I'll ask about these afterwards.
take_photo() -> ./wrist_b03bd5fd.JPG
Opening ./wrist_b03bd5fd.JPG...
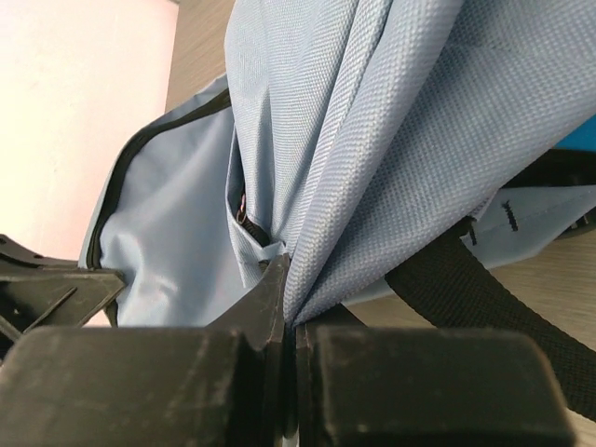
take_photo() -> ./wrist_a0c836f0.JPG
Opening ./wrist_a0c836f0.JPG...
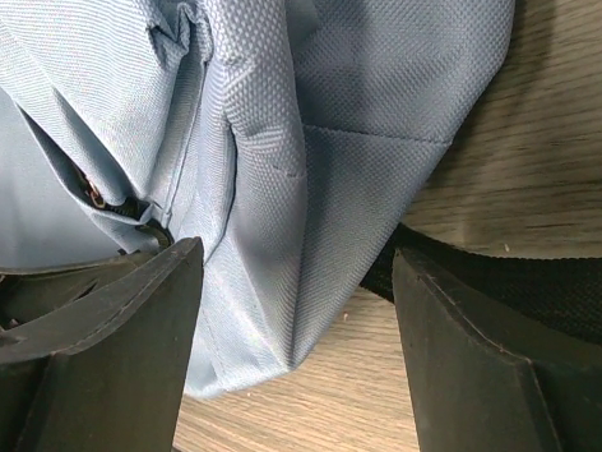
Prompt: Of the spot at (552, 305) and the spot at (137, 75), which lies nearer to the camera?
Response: The spot at (552, 305) is closer to the camera.

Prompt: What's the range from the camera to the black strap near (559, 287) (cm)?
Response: It's roughly 11.8cm from the lens.

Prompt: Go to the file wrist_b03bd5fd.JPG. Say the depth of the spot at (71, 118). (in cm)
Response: Depth: 69.3cm.

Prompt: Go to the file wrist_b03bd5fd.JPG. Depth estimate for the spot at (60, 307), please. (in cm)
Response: Depth: 27.0cm.

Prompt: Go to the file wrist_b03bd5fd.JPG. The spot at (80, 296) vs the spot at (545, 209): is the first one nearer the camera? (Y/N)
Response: N.

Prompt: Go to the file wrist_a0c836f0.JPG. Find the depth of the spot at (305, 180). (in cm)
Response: The depth is 13.5cm.

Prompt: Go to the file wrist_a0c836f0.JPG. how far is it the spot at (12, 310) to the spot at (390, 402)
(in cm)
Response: Estimated: 20.8cm.

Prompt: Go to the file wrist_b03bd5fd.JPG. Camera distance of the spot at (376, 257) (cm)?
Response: 8.8cm or so.

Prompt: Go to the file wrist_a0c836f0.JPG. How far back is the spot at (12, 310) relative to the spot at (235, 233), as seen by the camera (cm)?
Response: The spot at (12, 310) is farther by 12.5cm.

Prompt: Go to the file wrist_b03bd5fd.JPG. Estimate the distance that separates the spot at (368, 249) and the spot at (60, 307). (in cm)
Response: About 27.3cm, straight-line.

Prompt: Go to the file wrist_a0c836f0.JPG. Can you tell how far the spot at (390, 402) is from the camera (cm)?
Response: About 19.5cm from the camera.

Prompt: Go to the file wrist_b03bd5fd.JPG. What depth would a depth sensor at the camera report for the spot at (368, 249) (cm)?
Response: Estimated at 8.8cm.

